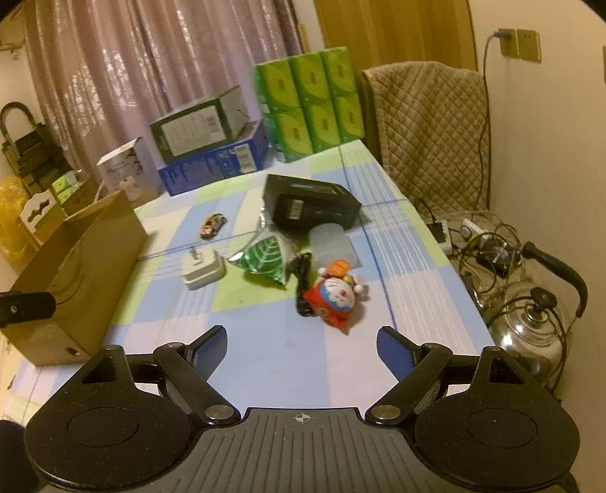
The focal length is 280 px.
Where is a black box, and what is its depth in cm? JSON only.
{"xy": [308, 205], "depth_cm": 38.2}
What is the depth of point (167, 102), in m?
1.365
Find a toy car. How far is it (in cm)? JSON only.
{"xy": [213, 225], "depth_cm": 50.6}
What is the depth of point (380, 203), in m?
0.463
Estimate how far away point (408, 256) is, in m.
0.351
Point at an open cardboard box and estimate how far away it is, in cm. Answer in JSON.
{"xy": [75, 262], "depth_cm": 32.8}
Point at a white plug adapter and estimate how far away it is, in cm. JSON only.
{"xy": [200, 267], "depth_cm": 39.4}
